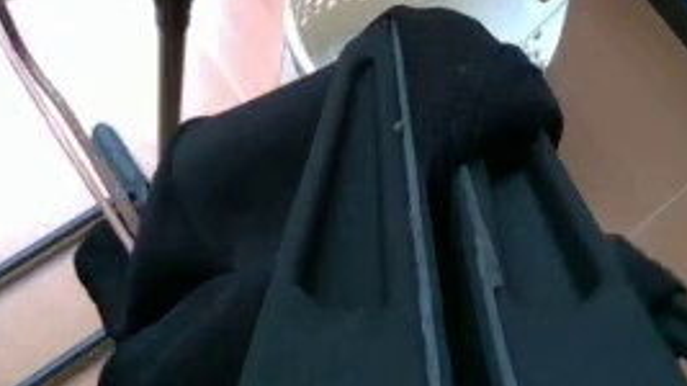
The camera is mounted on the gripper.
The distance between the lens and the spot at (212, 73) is 1.42 m.
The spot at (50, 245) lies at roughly 1.27 m from the camera.
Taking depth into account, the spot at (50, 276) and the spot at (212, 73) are 0.42 m apart.
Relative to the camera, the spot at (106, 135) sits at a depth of 1.32 m.
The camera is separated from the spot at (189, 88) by 1.40 m.
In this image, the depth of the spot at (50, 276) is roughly 1.27 m.
